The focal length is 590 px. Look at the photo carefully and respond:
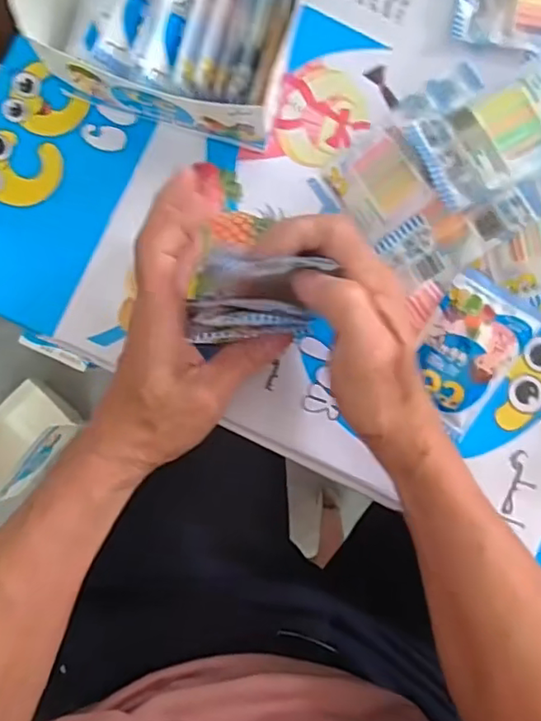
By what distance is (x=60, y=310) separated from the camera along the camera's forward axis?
0.41 m

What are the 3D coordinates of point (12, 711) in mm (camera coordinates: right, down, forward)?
(-140, 191, 326)

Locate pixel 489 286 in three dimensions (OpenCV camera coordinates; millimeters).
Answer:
(146, -49, 387)

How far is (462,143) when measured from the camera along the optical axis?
14.51 inches

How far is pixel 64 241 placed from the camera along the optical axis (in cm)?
41.0

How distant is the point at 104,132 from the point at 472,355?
0.29 metres

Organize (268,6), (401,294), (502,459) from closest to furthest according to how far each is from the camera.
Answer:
(401,294), (268,6), (502,459)

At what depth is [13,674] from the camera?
324 mm

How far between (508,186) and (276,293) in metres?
0.16

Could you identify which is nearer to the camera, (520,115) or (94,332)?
(520,115)

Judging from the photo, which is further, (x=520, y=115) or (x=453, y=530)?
(x=520, y=115)

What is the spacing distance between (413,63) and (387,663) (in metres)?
0.43

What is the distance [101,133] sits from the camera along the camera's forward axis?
412mm

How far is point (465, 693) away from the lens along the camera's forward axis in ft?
1.07

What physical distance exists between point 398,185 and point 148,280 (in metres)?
0.18

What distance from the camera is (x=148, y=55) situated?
0.35m

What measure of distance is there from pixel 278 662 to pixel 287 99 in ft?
1.24

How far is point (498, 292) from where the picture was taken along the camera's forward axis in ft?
1.27

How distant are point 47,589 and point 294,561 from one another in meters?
0.25

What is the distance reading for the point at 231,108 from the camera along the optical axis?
35.6 centimetres

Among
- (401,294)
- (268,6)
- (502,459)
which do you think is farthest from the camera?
(502,459)

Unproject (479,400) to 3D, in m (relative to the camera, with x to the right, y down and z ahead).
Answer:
(0.143, 0.027, 0.398)
